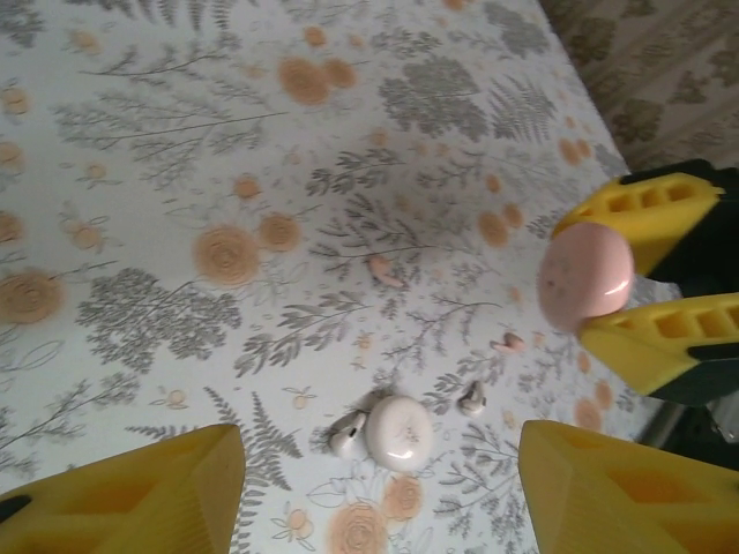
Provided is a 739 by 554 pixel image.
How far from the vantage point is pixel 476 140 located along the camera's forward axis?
473 millimetres

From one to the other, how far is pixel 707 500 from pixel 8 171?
12.37 inches

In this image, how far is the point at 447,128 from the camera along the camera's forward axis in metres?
0.453

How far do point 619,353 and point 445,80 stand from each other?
0.387 meters

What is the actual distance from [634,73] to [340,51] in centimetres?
48.6

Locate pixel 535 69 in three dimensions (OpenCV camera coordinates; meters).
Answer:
(0.214, -0.276, 0.592)

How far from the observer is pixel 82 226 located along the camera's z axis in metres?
0.250

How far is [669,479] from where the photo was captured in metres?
0.069

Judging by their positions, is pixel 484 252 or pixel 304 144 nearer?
pixel 304 144

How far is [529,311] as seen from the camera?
43.0 cm

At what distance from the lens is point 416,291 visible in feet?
1.193

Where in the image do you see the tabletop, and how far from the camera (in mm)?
(173, 139), 295 mm

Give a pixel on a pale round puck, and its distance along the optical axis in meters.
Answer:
[398,433], 0.291 meters

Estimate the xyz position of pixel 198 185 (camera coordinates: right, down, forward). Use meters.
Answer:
(-0.115, -0.061, 0.295)

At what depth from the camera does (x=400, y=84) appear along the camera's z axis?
0.435 meters

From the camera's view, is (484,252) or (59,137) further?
(484,252)

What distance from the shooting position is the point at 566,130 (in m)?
0.585

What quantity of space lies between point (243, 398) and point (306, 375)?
0.044 m
